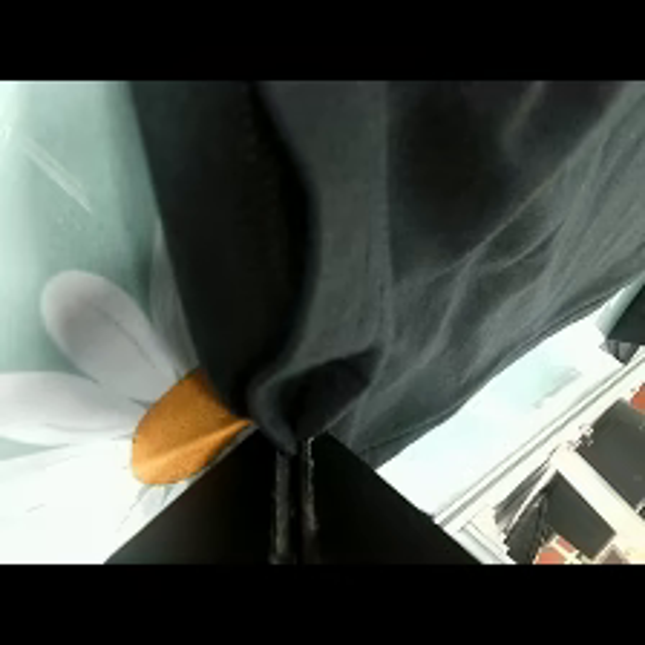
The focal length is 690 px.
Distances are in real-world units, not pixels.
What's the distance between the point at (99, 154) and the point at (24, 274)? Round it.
2 centimeters

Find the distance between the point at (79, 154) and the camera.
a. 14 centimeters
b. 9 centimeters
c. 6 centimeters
b.

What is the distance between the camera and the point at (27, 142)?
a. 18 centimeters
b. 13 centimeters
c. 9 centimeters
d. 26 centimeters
c.

